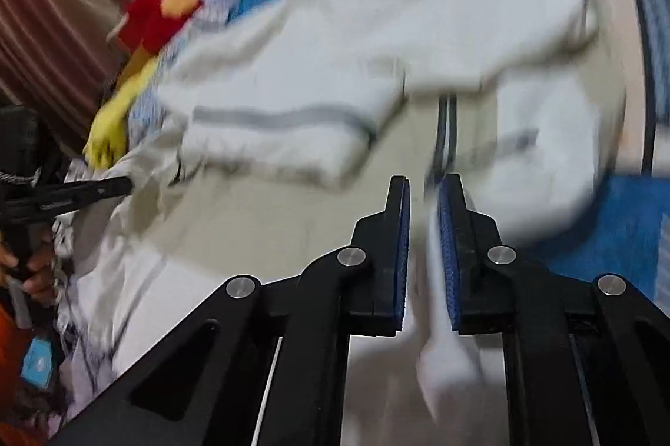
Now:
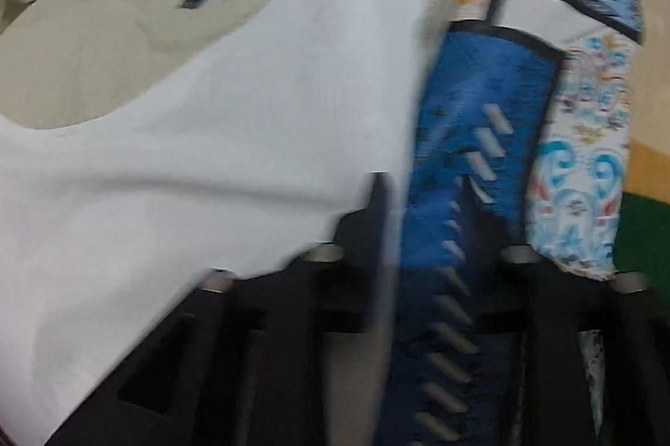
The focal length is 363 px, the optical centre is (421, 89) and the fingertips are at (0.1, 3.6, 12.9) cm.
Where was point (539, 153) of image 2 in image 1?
out of view
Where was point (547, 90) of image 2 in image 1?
out of view
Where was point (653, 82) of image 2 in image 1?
out of view
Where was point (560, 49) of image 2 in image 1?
out of view
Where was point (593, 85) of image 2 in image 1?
out of view
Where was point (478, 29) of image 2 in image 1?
[643, 173]
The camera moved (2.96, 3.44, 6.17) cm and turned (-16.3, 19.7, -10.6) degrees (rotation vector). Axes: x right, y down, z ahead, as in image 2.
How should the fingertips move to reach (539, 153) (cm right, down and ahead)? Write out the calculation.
Same point in image 1: out of view, so can't triangulate
Estimated depth ≈ 13.6 cm
Right of the camera ≈ 4.6 cm
Down from the camera ≈ 2.5 cm
Offset = (right, down, depth) − fingertips = (4.6, 2.5, 13.6) − (0.1, 3.6, 12.9) = (4.5, -1.1, 0.7) cm
Between the fingers? maybe
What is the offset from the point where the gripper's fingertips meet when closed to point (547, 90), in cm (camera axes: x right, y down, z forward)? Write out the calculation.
Same point in image 1: out of view, so can't triangulate
Estimated depth ≈ 15.0 cm
Right of the camera ≈ 5.4 cm
Down from the camera ≈ 0.0 cm
Offset = (right, down, depth) − fingertips = (5.4, 0.0, 15.0) − (0.1, 3.6, 12.9) = (5.3, -3.6, 2.1) cm
Between the fingers? no
